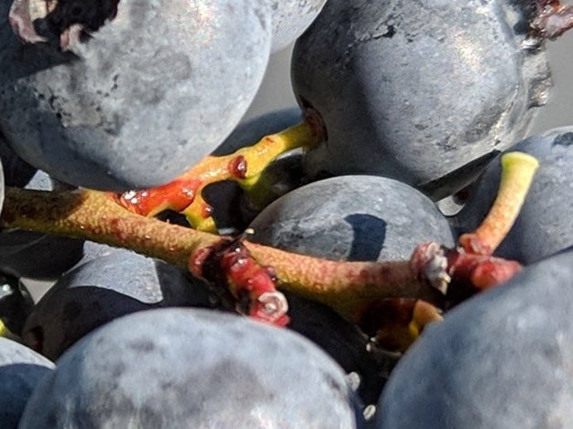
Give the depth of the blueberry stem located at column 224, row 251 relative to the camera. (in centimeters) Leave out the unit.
11.0
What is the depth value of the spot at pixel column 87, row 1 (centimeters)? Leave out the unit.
10.9
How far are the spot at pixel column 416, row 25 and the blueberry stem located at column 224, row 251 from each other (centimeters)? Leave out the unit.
1.8
